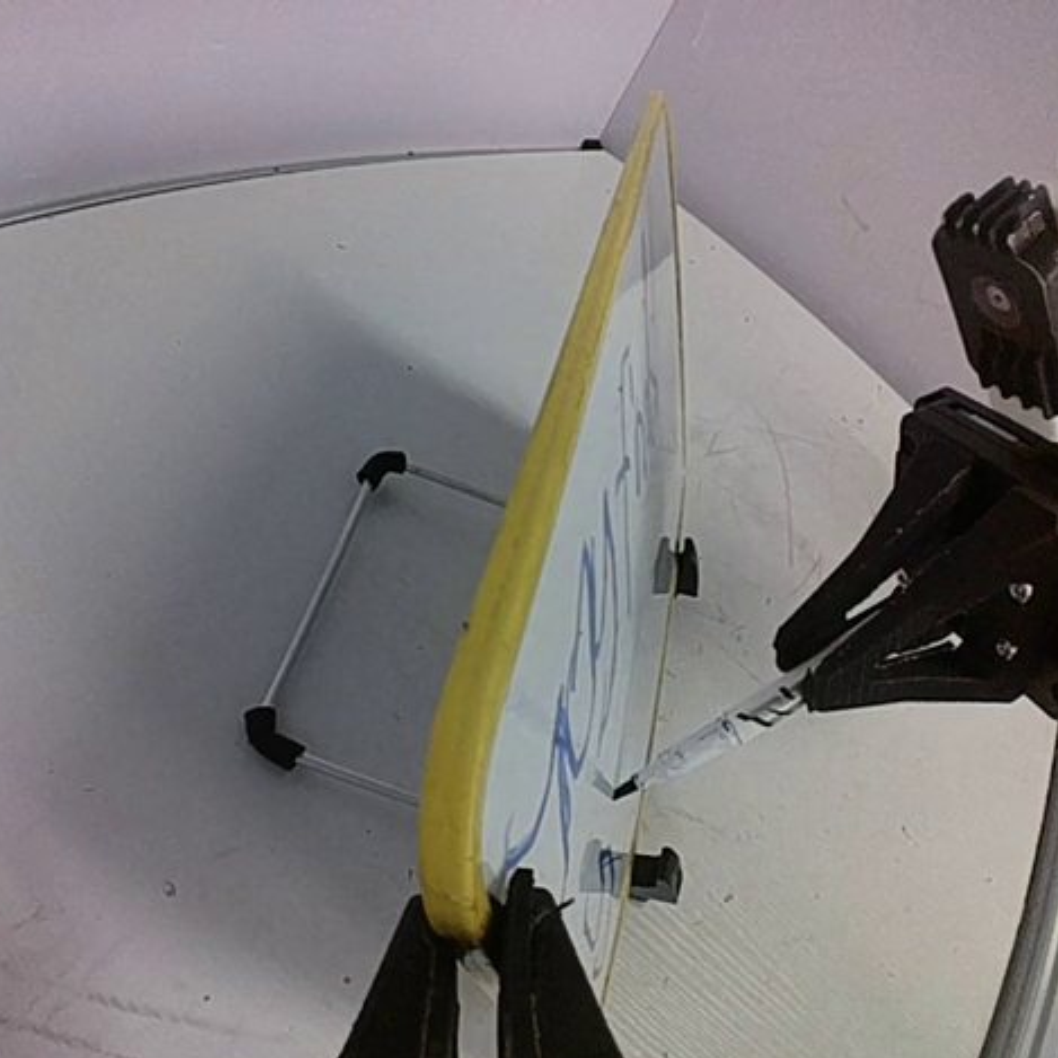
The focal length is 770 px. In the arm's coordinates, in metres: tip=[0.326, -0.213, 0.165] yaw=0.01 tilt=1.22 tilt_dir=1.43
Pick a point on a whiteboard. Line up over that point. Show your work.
Whiteboard: pixel (517, 709)
Spot straight below the gripper: (300, 1018)
Gap right in the image: about -0.007 m, ignoring height (the point only appears right of the landing spot because of the viewpoint)
Gap up in the image: about 0.017 m
Image right, in the arm's axes = (cos(yaw), sin(yaw)) = (cos(0.01), sin(0.01)) = (1.000, 0.010)
Image up, in the arm's axes = (-sin(yaw), cos(yaw)) = (-0.010, 1.000)
Move = gap right * image right + gap up * image up = -0.007 * (1.000, 0.010) + 0.017 * (-0.010, 1.000) = (-0.007, 0.017) m
Target = tip + move = (0.326, -0.213) + (-0.007, 0.017) = (0.319, -0.196) m
Distance to move = sqrt((-0.007)^2 + 0.017^2) = 0.018 m
Already lined up (within 0.02 m)? 0.018 < 0.02, so yes
